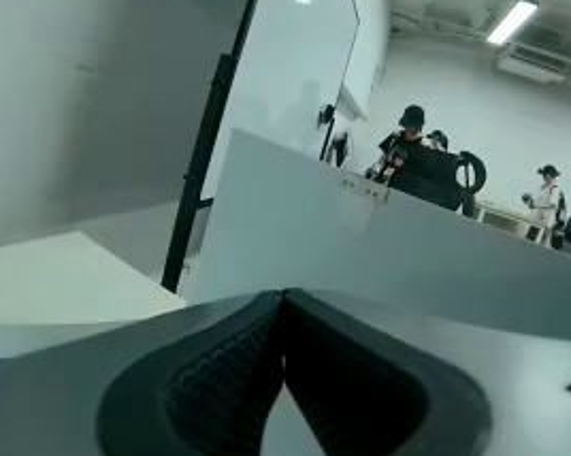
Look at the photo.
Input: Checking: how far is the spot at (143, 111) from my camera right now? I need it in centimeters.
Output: Maybe 78.9 centimeters.
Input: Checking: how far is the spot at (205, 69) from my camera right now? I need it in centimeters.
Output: Maybe 94.1 centimeters.
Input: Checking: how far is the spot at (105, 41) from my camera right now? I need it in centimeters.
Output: Maybe 56.8 centimeters.
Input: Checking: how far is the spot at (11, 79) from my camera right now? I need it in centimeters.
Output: Maybe 43.1 centimeters.
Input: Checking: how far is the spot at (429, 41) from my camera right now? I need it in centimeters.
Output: Maybe 404.0 centimeters.
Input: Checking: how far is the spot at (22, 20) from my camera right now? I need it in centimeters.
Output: Maybe 38.6 centimeters.
